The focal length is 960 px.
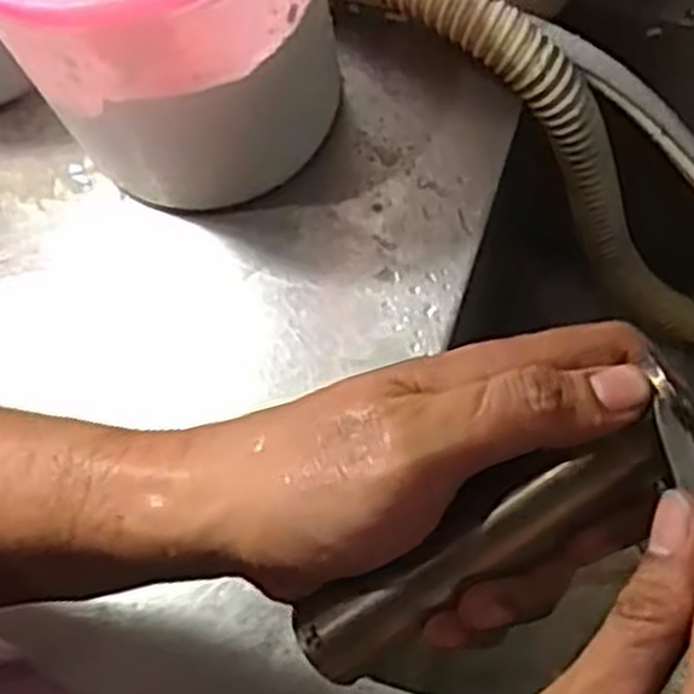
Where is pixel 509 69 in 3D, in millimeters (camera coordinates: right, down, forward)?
(90, -149, 525)

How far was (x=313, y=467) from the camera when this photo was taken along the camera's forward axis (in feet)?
0.785

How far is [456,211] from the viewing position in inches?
20.51

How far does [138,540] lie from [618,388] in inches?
5.33

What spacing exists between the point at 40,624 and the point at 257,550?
0.236m

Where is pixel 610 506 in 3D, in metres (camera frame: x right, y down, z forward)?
(0.072, 0.044, 0.253)

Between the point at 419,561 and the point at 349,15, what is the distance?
1.316 ft

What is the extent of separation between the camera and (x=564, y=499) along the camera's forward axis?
10.05 inches

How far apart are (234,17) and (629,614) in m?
0.300

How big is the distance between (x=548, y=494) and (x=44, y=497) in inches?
5.58

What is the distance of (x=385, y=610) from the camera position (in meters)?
0.273

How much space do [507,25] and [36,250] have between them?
0.283 m

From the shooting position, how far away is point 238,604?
0.448 meters

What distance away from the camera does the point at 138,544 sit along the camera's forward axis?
266 millimetres

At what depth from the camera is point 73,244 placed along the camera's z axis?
1.813 ft

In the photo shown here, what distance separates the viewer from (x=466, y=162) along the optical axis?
0.528 m

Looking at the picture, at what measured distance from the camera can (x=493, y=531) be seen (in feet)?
0.860

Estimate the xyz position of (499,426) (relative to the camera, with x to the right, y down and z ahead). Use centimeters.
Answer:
(3.8, 2.0, 23.0)
